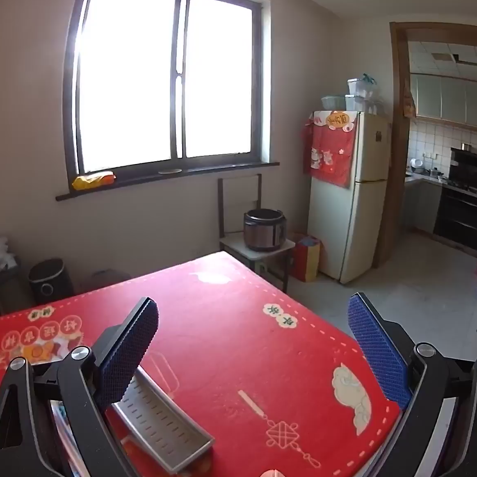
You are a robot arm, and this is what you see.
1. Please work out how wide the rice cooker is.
27 cm
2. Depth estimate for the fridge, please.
181 cm
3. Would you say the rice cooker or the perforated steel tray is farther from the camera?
The rice cooker
